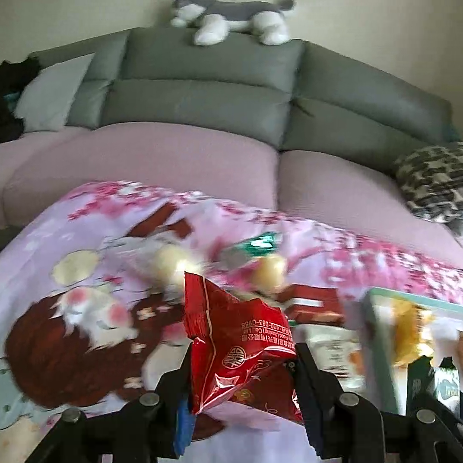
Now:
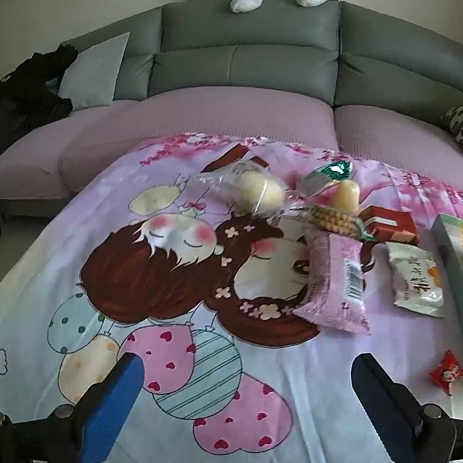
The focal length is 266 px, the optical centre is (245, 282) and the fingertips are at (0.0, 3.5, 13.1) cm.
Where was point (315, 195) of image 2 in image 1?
[238, 268]
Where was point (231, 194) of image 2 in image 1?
[146, 272]
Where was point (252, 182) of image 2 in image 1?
[166, 261]
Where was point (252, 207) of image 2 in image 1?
[165, 288]
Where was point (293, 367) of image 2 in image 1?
[200, 460]
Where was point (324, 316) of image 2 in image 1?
[228, 413]
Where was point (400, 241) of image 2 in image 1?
[323, 322]
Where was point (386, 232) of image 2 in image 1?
[307, 314]
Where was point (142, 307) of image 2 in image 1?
[60, 392]
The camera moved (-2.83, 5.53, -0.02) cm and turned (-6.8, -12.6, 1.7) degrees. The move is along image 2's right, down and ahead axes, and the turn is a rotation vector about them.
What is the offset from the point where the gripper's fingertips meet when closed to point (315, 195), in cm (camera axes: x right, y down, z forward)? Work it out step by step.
Same point in image 1: (238, 268)
Lens distortion: too large to triangulate
Estimated depth ≈ 31.2 cm
Right of the camera ≈ 8.8 cm
Down from the camera ≈ -10.9 cm
Offset = (right, down, depth) - fingertips = (8.8, -10.9, 31.2) - (0.0, 3.5, 13.1) = (8.8, -14.4, 18.1) cm
If I closed now, would that point be between the fingertips? no
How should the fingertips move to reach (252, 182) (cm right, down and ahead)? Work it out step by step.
Same point in image 1: (166, 261)
Lens distortion: too large to triangulate
Estimated depth ≈ 26.6 cm
Right of the camera ≈ 0.6 cm
Down from the camera ≈ -10.6 cm
Offset = (right, down, depth) - fingertips = (0.6, -10.6, 26.6) - (0.0, 3.5, 13.1) = (0.6, -14.1, 13.5) cm
If I closed now, would that point be between the fingertips? no
